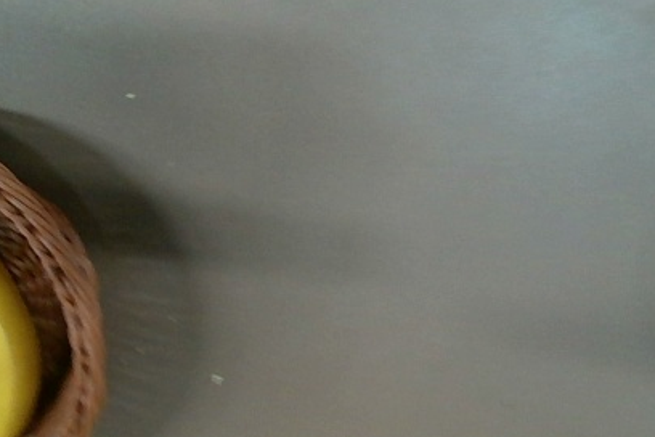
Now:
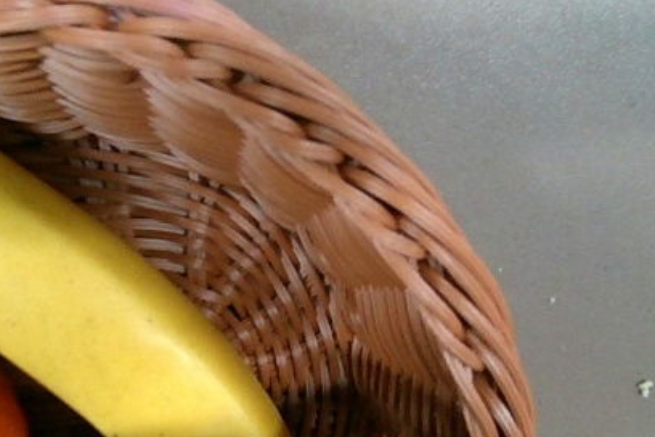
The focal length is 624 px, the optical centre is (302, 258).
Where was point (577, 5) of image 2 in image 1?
[209, 180]
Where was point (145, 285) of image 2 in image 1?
out of view
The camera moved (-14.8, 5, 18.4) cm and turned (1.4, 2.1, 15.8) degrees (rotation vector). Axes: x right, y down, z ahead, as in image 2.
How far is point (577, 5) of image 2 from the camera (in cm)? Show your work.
In image 1: (209, 180)
Lens distortion: small
Without the rotation = (209, 180) rotated by (-1.4, -2.1, -15.8) degrees = (170, 226)
Parallax in x = 170 − 577 = -407 px
Pixels from centre = 170 − 302 = -132 px
Depth = (focal length × move right − pixels from centre × move ahead) / parallax = (624 × (-14.8) − (-132) × 18.4) / (-407) = (-9235.2 − (-2428.8)) / (-407) = -6806.4 / (-407) = 16.7 cm
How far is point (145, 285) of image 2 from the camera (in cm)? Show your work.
In image 1: out of view, so can't triangulate
Estimated depth ≈ 13.4 cm
